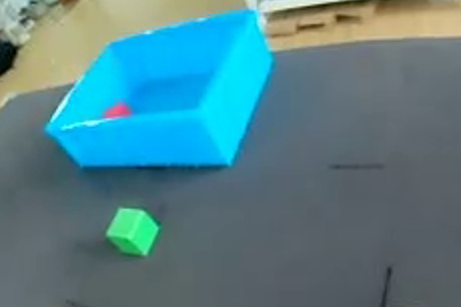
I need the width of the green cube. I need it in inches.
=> 1.8 inches
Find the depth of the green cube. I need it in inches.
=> 14.1 inches
